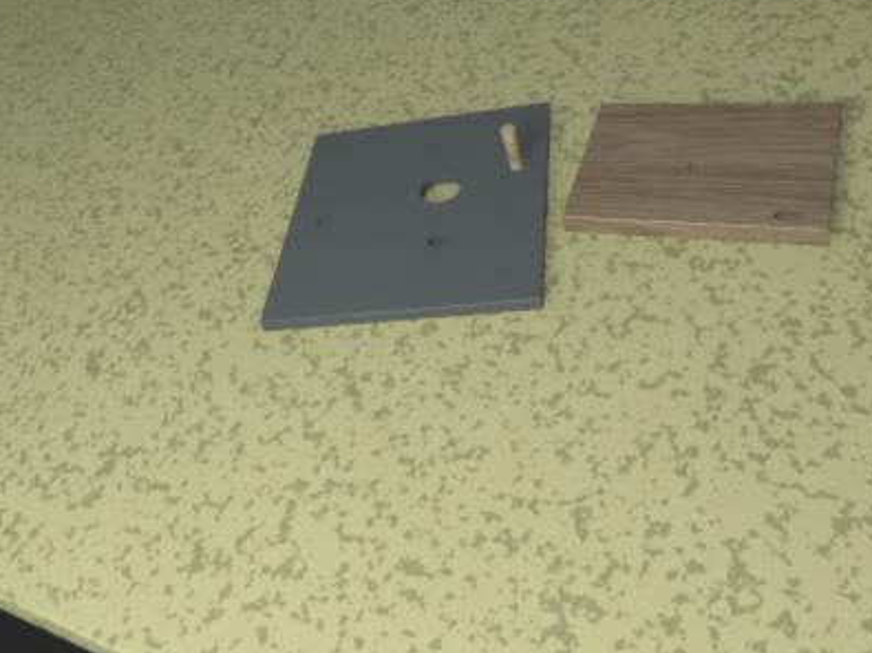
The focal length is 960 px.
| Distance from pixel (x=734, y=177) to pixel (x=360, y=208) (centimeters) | 21.8 |
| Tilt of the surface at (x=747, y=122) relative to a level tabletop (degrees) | 0 |
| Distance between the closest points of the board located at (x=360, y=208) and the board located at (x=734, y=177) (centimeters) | 1.0 |
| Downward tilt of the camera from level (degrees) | 47 |
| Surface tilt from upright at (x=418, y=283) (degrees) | 90 |
